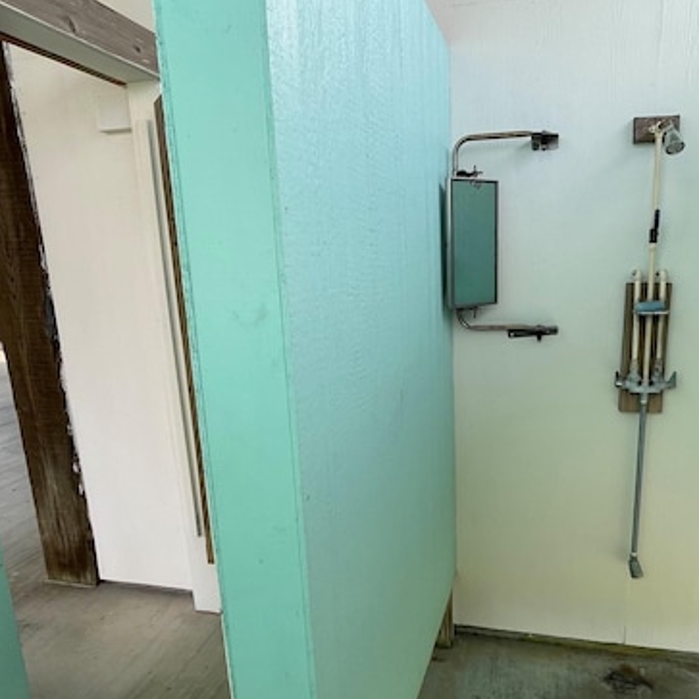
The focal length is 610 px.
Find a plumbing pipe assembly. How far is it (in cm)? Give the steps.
Position in the image: (649, 316)
Edges: (634, 578), (661, 120)
Size in the image = √((661 − 634)² + (578 − 120)²) = 459 px
Physical size ≈ 157.4 cm
Depth = focal length × physical size / size in the image = 610 × 157.4 / 459 = 209.2 cm
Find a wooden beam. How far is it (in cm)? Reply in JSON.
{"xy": [22, 295], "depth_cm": 256.0}
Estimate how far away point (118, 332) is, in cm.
253.7
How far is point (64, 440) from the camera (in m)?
2.677
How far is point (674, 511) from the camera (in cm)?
221.9
